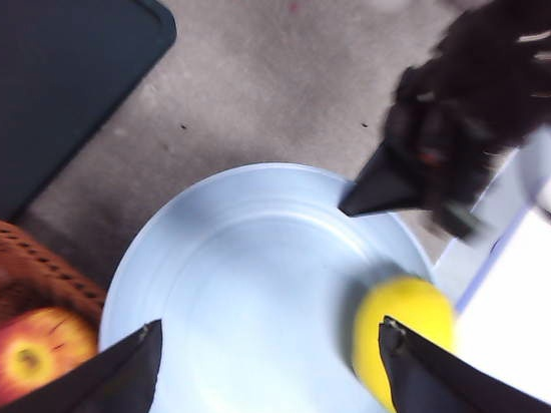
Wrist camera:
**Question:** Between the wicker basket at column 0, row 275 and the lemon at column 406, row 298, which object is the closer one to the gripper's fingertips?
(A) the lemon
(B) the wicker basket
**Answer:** A

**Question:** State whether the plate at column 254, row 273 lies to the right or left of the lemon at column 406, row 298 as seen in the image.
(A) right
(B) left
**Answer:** B

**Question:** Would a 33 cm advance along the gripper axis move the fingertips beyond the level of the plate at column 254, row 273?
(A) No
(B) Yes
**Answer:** B

